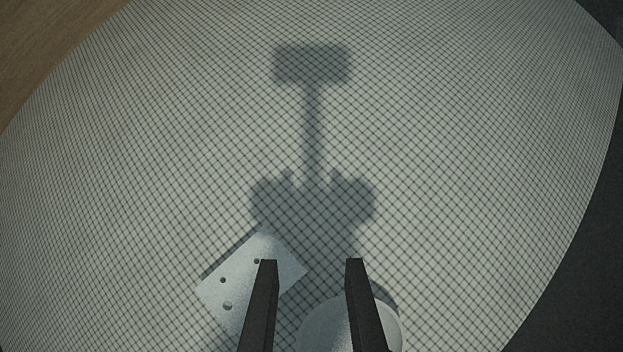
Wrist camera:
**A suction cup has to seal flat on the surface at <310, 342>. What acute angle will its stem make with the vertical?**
43°

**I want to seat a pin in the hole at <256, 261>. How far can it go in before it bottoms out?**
0.009 m

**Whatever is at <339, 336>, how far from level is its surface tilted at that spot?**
0°

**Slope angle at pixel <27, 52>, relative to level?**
90°

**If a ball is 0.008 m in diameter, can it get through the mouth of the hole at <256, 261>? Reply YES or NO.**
NO

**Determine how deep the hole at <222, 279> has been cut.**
0.009 m

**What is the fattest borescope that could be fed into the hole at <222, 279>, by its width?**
0.006 m

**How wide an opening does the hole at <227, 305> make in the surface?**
0.010 m

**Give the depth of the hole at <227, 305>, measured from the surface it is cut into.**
0.007 m

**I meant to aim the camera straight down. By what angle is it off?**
18°

